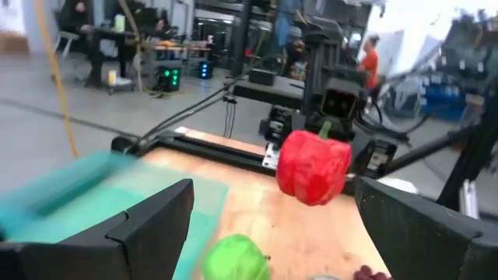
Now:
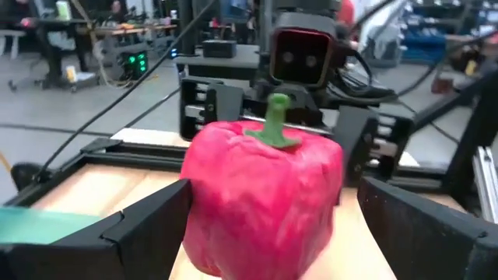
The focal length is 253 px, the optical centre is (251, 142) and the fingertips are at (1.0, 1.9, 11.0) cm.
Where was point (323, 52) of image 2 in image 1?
[351, 102]
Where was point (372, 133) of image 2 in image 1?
[372, 149]
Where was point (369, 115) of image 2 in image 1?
[371, 138]
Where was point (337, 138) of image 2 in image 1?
[351, 145]
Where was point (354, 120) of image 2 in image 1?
[362, 139]
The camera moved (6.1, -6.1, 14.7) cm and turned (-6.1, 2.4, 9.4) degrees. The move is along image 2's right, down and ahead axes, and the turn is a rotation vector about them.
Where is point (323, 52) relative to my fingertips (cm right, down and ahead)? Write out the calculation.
Match in image 1: (351, 102)
Lens distortion: small
Without the rotation = (351, 102) rotated by (6.1, -2.4, -9.4) degrees = (331, 59)
Disparity in x = 331 - 323 = 8 px, too small to triangulate
Depth by eye ≈ 18.8 cm
Right of the camera = (x - centre x) · depth / focal length = (323 - 251) · 18.8 / 253 = 5.4 cm
Down from the camera = (y - centre y) · depth / focal length = (52 - 142) · 18.8 / 253 = -6.7 cm
From the fingertips = (right, down, depth) - fingertips = (5.4, -6.7, 18.8) - (1.0, 1.9, 11.0) = (4.4, -8.6, 7.8) cm
Would the fingertips close on that exact spot? no
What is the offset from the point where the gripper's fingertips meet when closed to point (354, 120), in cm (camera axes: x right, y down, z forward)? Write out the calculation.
Match in image 1: (362, 139)
Lens distortion: too large to triangulate
Depth by eye ≈ 17.6 cm
Right of the camera = (x - centre x) · depth / focal length = (354 - 251) · 17.6 / 253 = 7.2 cm
Down from the camera = (y - centre y) · depth / focal length = (120 - 142) · 17.6 / 253 = -1.5 cm
From the fingertips = (right, down, depth) - fingertips = (7.2, -1.5, 17.6) - (1.0, 1.9, 11.0) = (6.2, -3.4, 6.6) cm
Would the fingertips close on that exact spot? no
